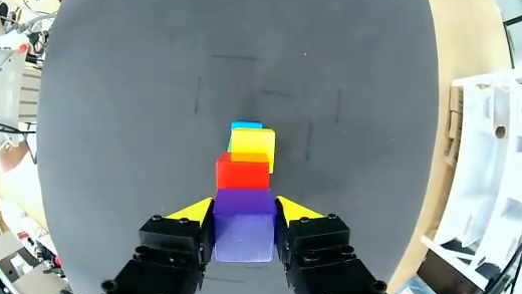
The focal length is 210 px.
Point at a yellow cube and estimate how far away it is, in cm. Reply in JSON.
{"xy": [247, 140], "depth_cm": 14.5}
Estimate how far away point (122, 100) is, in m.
0.23
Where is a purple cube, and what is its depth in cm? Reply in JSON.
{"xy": [253, 216], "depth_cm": 9.6}
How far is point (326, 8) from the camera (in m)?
0.23
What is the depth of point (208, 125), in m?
0.23
